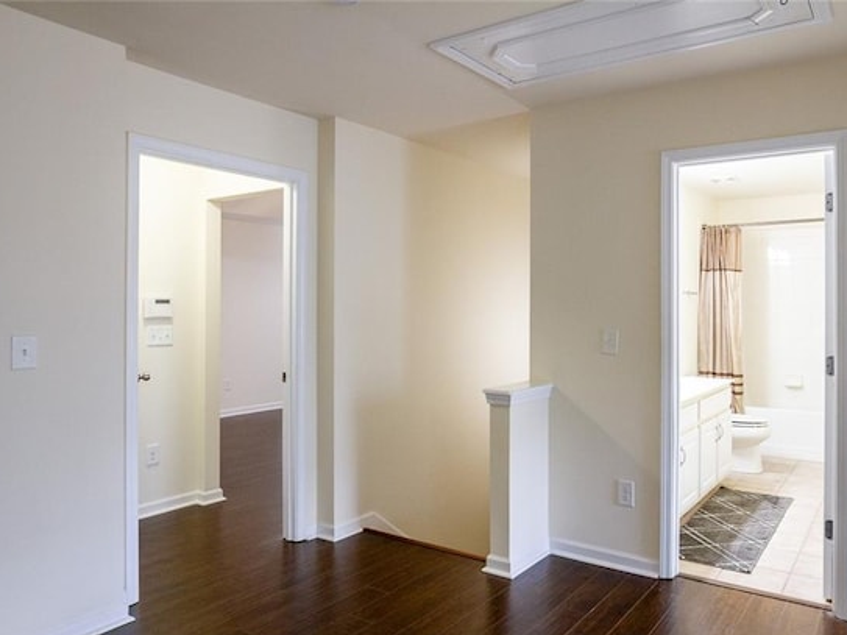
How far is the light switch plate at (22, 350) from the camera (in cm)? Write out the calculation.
Opposite edges: (24, 335), (24, 370)
Real size ~ 13.0 cm
Size in the image = 370 - 335 = 35 px
Focal length ~ 660 px
Depth = focal length * real size / size in the image = 660 * 13.0 / 35 = 245.1 cm
